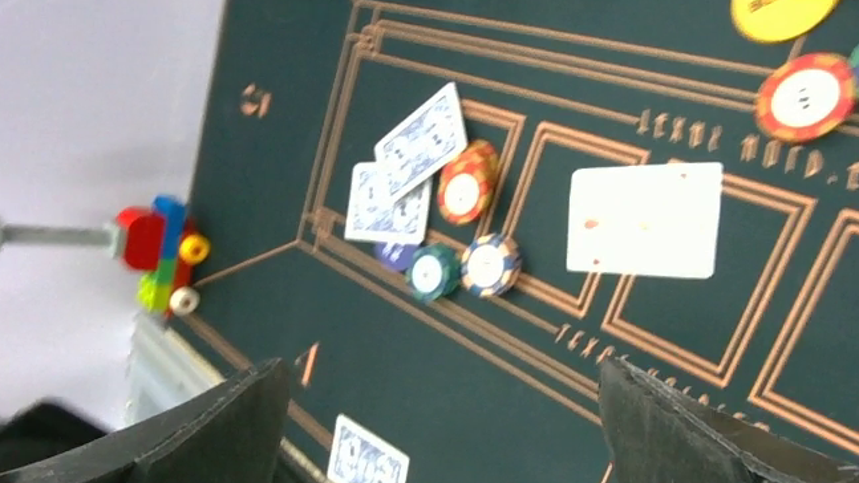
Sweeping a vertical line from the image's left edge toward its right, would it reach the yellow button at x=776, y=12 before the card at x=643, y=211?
no
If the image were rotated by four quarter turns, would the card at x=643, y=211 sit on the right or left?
right
